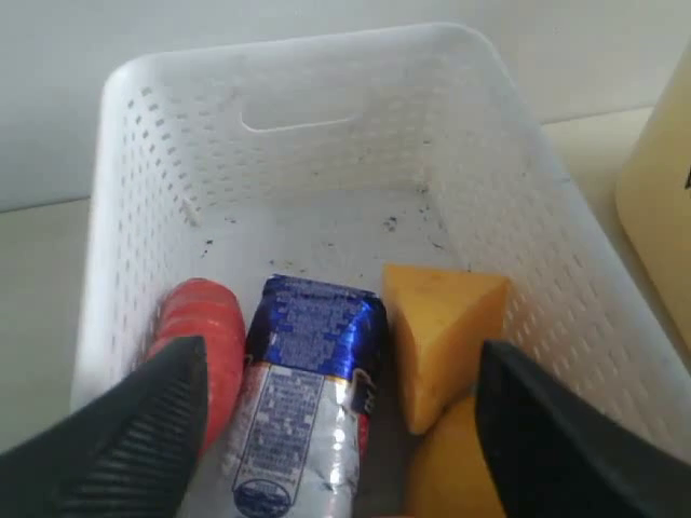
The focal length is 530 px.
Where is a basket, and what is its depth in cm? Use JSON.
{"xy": [325, 157], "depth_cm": 25.3}
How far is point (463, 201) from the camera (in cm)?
23.7
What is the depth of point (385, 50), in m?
0.214
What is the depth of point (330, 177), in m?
0.264
